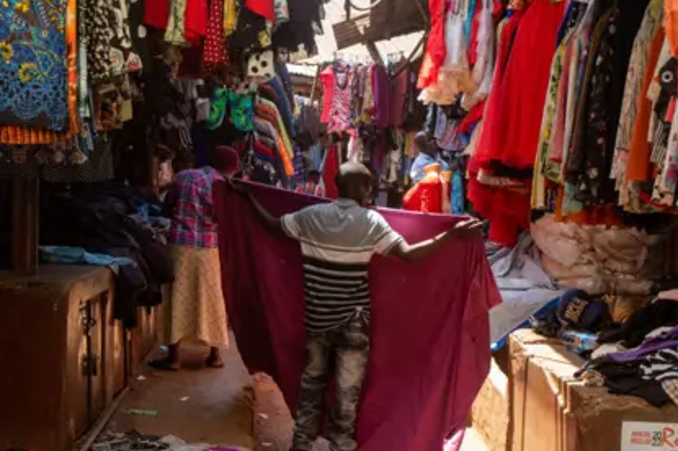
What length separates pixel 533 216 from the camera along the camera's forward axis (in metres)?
6.06

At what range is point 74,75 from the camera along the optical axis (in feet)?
10.6

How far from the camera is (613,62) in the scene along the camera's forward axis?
4.14 metres

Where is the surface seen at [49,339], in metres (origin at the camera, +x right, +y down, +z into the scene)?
(-1.49, 0.58, 4.25)

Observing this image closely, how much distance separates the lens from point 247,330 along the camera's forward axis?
5.77 m

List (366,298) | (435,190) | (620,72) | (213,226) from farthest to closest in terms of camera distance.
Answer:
(435,190) > (213,226) > (366,298) > (620,72)

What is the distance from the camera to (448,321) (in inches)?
210

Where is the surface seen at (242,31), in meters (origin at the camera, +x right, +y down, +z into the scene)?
(-0.47, -0.94, 4.10)

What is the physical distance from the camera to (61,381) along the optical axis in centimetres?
426

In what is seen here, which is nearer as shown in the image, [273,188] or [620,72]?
[620,72]

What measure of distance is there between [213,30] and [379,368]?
8.47ft

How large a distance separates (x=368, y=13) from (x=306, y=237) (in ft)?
17.3

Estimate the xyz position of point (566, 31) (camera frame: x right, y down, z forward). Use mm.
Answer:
(1246, -1064, 4771)

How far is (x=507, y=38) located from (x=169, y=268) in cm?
290

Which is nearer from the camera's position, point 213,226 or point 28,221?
point 28,221

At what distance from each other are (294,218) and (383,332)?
3.15 feet

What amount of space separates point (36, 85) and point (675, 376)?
289 centimetres

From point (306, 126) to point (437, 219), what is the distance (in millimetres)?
8712

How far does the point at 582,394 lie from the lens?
3755 mm

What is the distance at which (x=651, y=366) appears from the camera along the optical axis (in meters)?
3.81

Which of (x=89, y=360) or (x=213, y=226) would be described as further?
(x=213, y=226)

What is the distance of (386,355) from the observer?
219 inches

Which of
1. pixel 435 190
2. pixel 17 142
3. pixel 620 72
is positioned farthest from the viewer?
pixel 435 190
